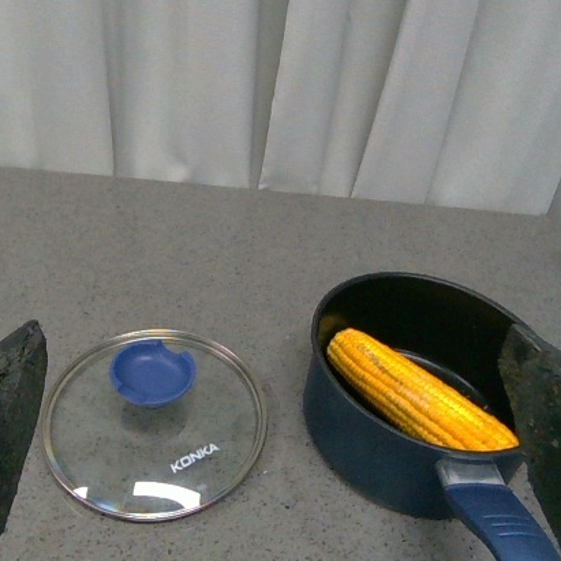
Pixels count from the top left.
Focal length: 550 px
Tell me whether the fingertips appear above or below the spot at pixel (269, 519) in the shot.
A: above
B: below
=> A
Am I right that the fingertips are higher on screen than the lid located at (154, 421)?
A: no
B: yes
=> B
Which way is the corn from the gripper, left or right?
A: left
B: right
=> B
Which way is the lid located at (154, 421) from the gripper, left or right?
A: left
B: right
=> A
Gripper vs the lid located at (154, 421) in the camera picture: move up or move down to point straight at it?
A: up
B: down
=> B
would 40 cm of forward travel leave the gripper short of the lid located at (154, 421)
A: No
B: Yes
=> A
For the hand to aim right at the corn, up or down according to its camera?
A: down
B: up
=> A
